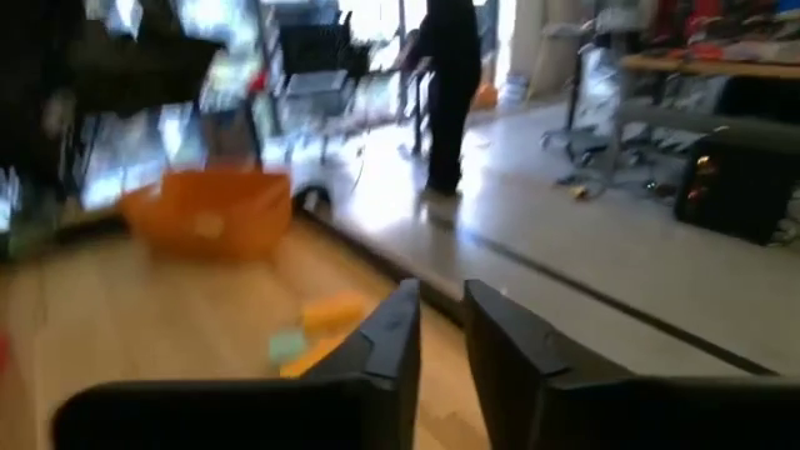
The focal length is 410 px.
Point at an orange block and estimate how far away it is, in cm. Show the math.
Location: (334, 313)
Opposite edges: (303, 322), (365, 303)
Span in the image = √((365 − 303)² + (322 − 303)²) = 65 px
Actual span ≈ 6.4 cm
Depth = focal length × actual span ÷ span in the image = 410 × 6.4 ÷ 65 = 40.4 cm
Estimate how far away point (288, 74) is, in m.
2.176
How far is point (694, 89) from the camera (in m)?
2.739
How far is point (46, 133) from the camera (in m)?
0.265
